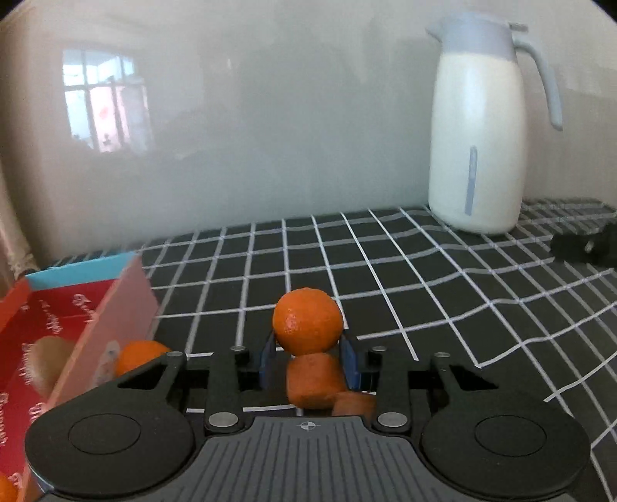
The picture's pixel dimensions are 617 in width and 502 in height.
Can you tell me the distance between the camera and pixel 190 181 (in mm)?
370

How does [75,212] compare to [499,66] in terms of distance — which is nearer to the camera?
[499,66]

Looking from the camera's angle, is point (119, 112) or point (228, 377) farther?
point (119, 112)

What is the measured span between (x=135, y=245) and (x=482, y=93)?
487 millimetres

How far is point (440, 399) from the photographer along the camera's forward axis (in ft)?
0.24

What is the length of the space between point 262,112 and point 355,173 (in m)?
0.15

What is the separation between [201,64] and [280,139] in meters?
0.16

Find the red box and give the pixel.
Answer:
(57, 321)

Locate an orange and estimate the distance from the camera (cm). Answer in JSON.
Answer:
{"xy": [307, 326], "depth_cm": 13.2}

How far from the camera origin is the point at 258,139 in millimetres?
351

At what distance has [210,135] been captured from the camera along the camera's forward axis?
342 millimetres

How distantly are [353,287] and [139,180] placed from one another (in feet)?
1.12

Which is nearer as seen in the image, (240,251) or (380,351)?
(380,351)

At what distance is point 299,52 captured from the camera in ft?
0.97

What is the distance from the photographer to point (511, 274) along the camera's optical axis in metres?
0.23

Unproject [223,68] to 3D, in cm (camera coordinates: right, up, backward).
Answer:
(-11.0, 25.6, -29.9)

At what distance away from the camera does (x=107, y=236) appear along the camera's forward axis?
1.303ft

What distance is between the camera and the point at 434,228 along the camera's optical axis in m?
0.32

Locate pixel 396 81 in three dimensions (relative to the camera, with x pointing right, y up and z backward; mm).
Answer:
(119, 250, -319)
